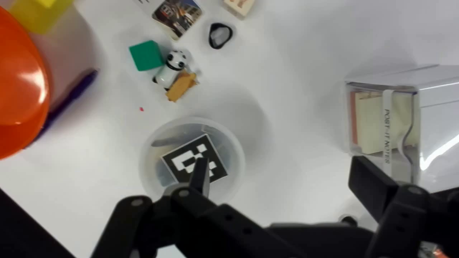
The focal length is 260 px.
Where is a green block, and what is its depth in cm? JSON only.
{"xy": [146, 56], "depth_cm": 31.5}
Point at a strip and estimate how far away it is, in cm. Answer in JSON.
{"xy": [387, 134], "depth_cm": 28.1}
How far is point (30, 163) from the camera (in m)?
0.37
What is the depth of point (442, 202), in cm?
11.5
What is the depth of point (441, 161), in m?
0.26
